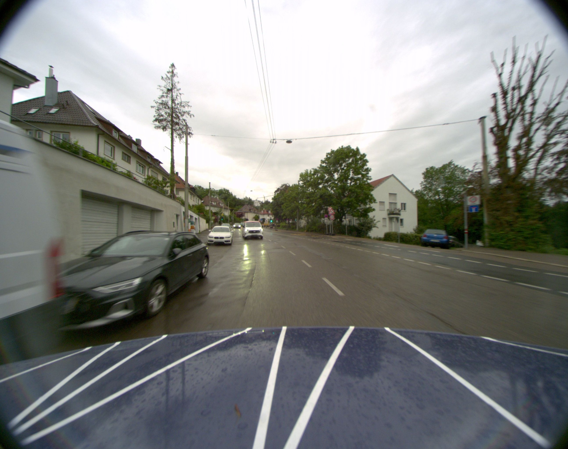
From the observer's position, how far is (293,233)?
31492 mm

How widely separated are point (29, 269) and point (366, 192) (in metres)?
26.5

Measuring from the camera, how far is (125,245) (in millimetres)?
4432

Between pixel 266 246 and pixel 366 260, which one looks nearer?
pixel 366 260

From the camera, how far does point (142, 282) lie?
3351mm

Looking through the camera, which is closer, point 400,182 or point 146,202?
point 146,202

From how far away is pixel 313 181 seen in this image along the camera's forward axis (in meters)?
28.4

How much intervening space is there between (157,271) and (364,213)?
26.9m

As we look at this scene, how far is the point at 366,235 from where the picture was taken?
26.7 m

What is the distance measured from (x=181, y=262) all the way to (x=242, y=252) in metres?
7.98

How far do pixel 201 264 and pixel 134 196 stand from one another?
23.6 ft

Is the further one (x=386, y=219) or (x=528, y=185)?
(x=386, y=219)

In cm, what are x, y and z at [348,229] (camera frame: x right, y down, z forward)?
(878, 41, 2759)

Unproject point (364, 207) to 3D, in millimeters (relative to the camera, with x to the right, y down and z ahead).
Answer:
(12827, -3035, 32301)

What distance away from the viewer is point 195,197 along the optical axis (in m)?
54.2

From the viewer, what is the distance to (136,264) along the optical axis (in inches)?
149

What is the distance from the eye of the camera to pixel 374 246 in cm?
1445

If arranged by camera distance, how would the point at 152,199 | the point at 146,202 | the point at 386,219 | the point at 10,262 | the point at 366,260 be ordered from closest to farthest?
1. the point at 10,262
2. the point at 366,260
3. the point at 146,202
4. the point at 152,199
5. the point at 386,219

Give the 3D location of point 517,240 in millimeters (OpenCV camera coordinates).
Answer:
(13127, 773, 11247)

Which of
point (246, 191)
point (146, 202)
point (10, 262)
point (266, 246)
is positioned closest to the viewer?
point (10, 262)

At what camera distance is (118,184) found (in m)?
8.97

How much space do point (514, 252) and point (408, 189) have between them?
82.9 ft

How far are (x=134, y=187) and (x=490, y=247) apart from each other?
21505mm
